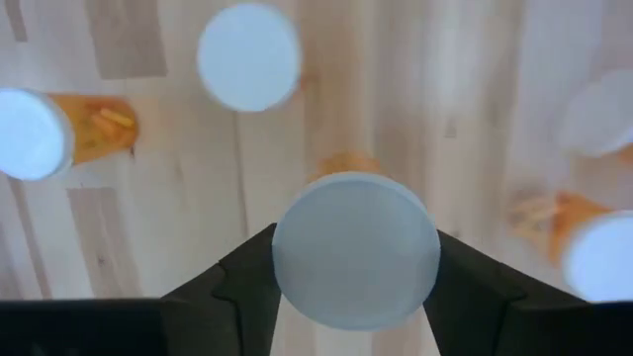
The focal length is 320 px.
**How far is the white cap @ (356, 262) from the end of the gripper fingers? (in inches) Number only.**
1.0

